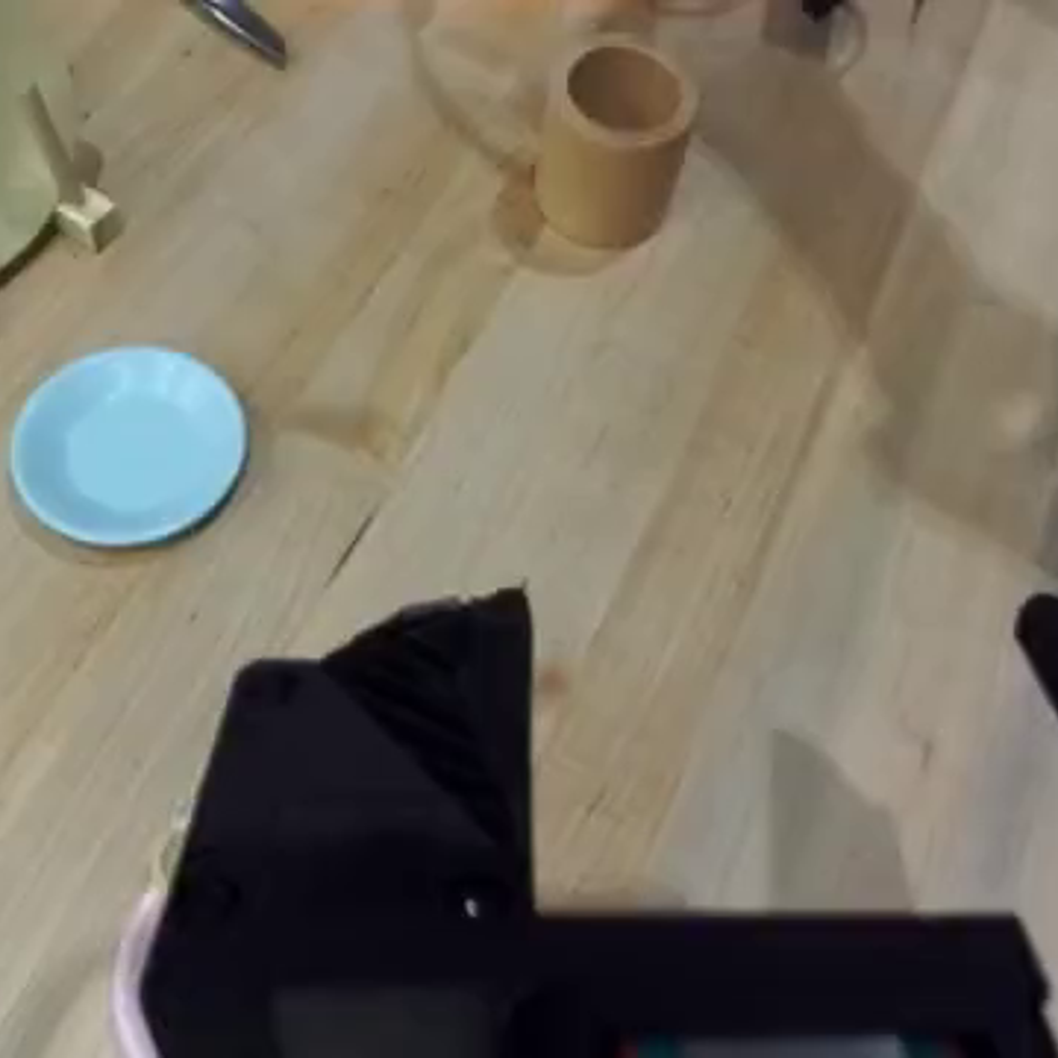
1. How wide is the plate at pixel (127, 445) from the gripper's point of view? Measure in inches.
Around 3.0 in.
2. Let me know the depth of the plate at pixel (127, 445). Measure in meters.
Around 0.375 m.
